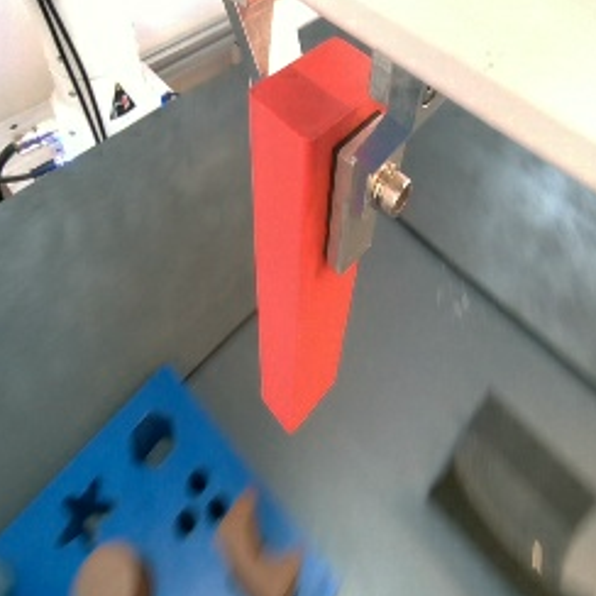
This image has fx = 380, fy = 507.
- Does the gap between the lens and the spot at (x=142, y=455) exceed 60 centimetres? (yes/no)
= no
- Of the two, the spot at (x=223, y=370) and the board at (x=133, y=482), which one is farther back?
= spot at (x=223, y=370)
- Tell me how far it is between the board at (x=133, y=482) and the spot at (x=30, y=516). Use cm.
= 8.4
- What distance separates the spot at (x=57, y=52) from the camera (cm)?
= 43.5
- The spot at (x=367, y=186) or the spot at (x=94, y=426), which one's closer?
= spot at (x=367, y=186)
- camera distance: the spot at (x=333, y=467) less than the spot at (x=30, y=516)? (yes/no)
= no
